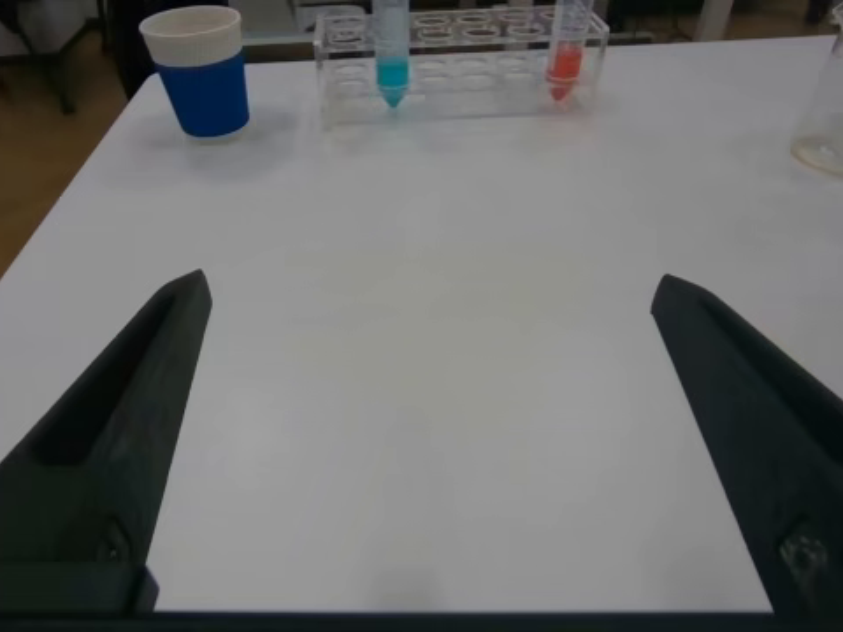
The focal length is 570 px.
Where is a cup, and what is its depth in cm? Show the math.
Location: (215, 111)
Edge pixels: (161, 76), (243, 68)
Span in the image = √((243 − 161)² + (76 − 68)²) = 82 px
True span ≈ 6.4 cm
Distance from the camera = focal length × true span ÷ span in the image = 570 × 6.4 ÷ 82 = 44.5 cm
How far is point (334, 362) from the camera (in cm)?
30.1
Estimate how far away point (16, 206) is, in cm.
179.7
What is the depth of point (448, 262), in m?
0.358
